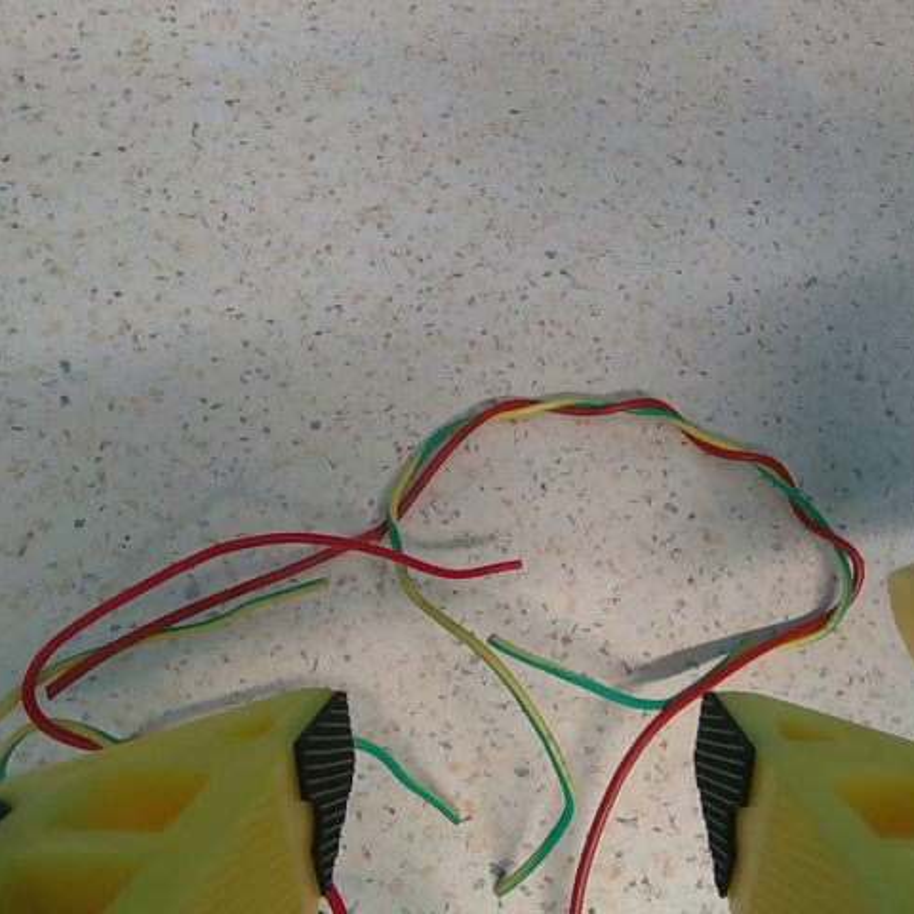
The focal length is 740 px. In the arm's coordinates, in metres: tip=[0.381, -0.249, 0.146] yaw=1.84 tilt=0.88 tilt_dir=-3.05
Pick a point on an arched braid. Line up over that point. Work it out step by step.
Arched braid: at (667, 412)
Where the gripper would land: (427, 744)
Gap right in the picture ~ 0.077 m
Gap up in the picture ~ 0.110 m
Picture right, in the arm's axes = (cos(yaw), sin(yaw)) = (cos(1.84), sin(1.84)) = (-0.266, 0.964)
Picture up, in the arm's axes = (-sin(yaw), cos(yaw)) = (-0.964, -0.266)
Move = gap right * picture right + gap up * picture up = 0.077 * (-0.266, 0.964) + 0.110 * (-0.964, -0.266) = (-0.127, 0.045) m
Target = tip + move = (0.381, -0.249) + (-0.127, 0.045) = (0.254, -0.204) m
Distance to move = sqrt((-0.127)**2 + 0.045**2) = 0.135 m
Lined up already (within 0.02 m)? 0.135 >= 0.02, so no
